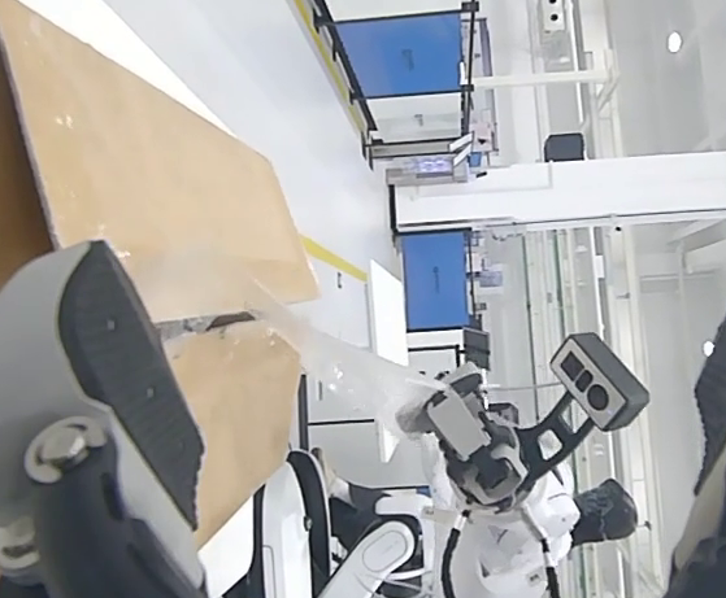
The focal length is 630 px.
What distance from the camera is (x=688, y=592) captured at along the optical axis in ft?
0.21

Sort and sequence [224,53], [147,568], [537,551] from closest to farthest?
[147,568]
[537,551]
[224,53]

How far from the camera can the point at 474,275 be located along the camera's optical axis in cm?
715.3

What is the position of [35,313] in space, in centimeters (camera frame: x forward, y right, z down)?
(8.6, -4.3, 0.2)

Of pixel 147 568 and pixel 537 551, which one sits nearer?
pixel 147 568

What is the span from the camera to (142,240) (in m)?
0.26

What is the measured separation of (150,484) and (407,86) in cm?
557.6

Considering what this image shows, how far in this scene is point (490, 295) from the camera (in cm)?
718.8

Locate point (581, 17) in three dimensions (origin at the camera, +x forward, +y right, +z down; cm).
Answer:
(664.1, 246.8, -320.8)

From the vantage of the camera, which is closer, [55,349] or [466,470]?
[55,349]

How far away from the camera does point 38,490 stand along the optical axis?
2.91 inches

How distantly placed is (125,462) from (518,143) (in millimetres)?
7212

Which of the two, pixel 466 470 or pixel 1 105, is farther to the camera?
pixel 466 470

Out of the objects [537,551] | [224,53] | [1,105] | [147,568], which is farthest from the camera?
[224,53]

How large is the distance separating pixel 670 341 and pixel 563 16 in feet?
12.65

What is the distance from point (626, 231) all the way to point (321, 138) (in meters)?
4.18

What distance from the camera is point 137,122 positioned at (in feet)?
0.92

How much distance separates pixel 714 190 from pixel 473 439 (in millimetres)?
6790

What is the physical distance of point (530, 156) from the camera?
22.620 ft

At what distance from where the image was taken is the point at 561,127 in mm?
6882

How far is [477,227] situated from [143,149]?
21.891ft

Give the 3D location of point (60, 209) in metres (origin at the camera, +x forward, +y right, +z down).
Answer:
(0.211, -0.099, -0.030)

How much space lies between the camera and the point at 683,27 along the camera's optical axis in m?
6.41
